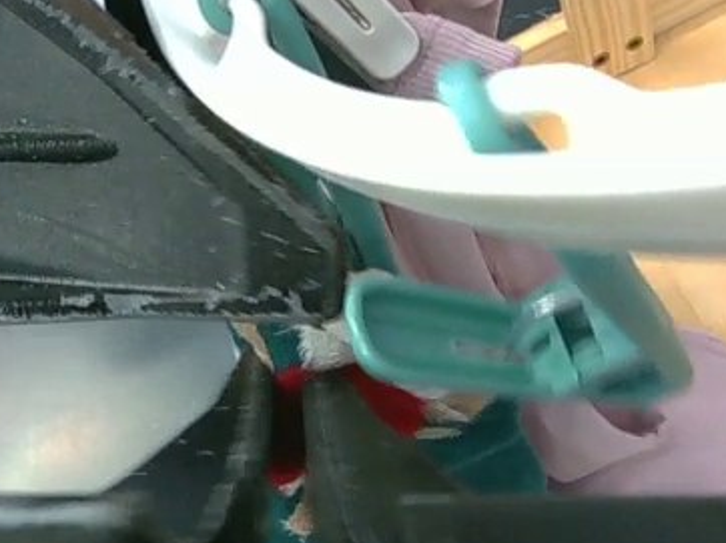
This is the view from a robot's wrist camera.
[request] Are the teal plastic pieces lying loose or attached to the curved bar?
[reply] They are attached, looped over the curved bar.
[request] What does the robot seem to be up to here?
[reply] Handling clothes on a clip hanger
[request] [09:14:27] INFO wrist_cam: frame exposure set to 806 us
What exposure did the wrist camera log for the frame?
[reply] 806 us
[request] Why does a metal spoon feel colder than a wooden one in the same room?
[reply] Metal conducts heat away from your hand faster than wood does.
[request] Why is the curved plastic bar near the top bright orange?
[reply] It isn't orange; it's white.
[request] How far do I need to slide sideways to line up with the teal peg at pixel <510, 343> in mm?
[reply] right 33
